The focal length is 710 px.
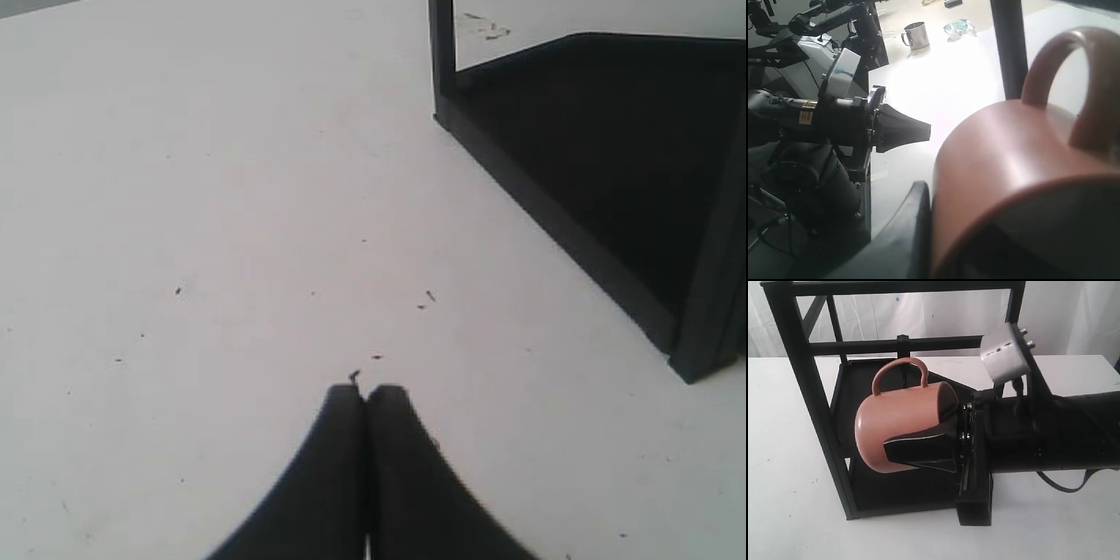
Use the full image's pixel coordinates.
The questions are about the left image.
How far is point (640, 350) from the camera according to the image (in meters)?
0.315

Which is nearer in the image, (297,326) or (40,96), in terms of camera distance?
(297,326)

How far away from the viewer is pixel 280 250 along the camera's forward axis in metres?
0.397

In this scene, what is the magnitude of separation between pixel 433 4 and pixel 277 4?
291 mm

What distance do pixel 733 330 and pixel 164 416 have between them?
238mm

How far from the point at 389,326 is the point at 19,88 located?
439mm

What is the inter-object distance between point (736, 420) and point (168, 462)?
22.6 centimetres

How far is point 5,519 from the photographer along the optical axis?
0.286 m

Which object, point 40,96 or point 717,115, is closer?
point 717,115

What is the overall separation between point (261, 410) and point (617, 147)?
0.819 feet

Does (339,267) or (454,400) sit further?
(339,267)

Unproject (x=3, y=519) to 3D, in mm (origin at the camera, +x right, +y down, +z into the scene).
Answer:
(-147, 95, 286)

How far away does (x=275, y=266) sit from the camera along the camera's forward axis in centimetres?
38.7

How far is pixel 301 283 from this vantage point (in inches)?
14.74

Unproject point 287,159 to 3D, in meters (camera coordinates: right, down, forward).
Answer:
(-0.058, -0.081, 0.470)

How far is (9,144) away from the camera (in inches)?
20.66

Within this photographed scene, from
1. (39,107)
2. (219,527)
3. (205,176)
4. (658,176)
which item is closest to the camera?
(219,527)

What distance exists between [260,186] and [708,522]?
1.004 ft

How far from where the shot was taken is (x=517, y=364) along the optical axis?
0.316m

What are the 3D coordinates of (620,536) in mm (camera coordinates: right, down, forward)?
(85, 88, 252)

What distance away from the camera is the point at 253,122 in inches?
20.12

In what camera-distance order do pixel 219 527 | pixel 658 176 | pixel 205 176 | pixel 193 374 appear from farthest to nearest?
pixel 205 176 → pixel 658 176 → pixel 193 374 → pixel 219 527

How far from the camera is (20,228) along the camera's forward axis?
1.455ft
